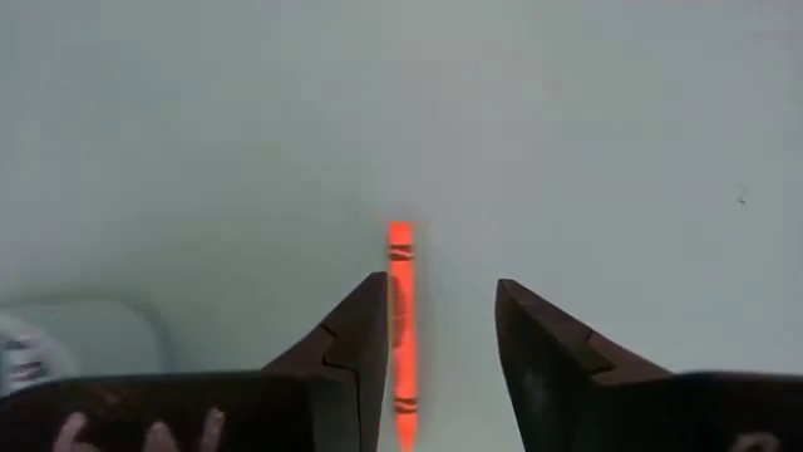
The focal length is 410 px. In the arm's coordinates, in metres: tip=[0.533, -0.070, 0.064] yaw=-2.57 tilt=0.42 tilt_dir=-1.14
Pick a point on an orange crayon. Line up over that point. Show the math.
Orange crayon: pixel (400, 329)
Where the gripper would land: (428, 280)
Gap right in the picture ~ -0.011 m
Gap up in the picture ~ -0.018 m
Picture right, in the arm's axes = (cos(yaw), sin(yaw)) = (cos(-2.57), sin(-2.57)) = (-0.841, -0.541)
Picture up, in the arm's axes = (-sin(yaw), cos(yaw)) = (0.541, -0.841)
Move = gap right * picture right + gap up * picture up = -0.011 * (-0.841, -0.541) + (-0.018) * (0.541, -0.841) = (0.000, 0.021) m
Goal = tip + move = (0.533, -0.070) + (0.000, 0.021) = (0.533, -0.049) m
Distance to move = sqrt(0.000**2 + 0.021**2) = 0.021 m
Lined up before moving (within 0.02 m)? 0.021 >= 0.02, so no
